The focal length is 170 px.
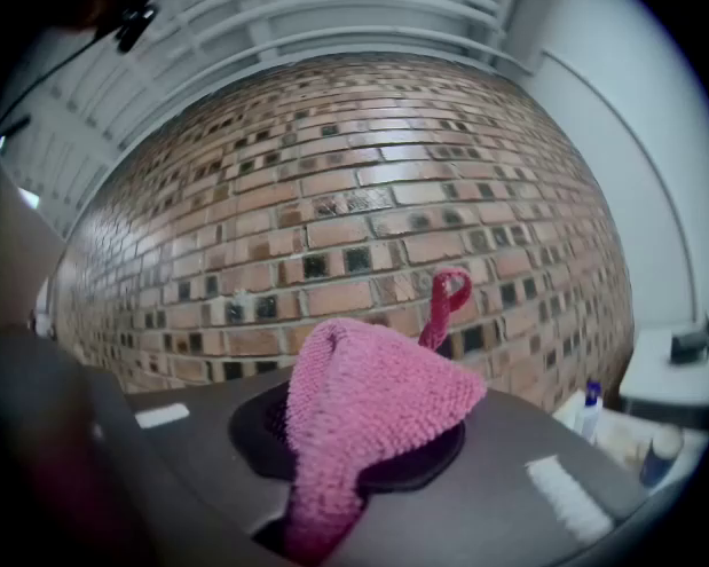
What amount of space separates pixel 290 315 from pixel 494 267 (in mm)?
400

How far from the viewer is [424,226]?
0.31 metres

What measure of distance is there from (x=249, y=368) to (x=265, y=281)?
163mm

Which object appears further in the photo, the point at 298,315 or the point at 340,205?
the point at 340,205

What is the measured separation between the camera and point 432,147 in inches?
13.88

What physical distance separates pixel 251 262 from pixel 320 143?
0.34 m

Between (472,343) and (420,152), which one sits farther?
(420,152)

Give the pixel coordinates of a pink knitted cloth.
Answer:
[380,390]

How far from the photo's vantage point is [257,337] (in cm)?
27.7

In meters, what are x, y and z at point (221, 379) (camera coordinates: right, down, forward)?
(-0.258, 0.190, 0.263)

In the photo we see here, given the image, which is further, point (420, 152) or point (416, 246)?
point (420, 152)

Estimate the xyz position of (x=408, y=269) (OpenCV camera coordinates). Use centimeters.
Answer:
(9.4, -2.4, 29.5)

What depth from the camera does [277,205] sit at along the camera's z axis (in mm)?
323

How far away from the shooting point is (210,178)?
349 millimetres

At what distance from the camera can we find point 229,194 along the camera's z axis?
1.096 feet

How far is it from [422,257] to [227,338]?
15.52 inches

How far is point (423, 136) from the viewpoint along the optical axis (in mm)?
360

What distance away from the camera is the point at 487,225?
310mm
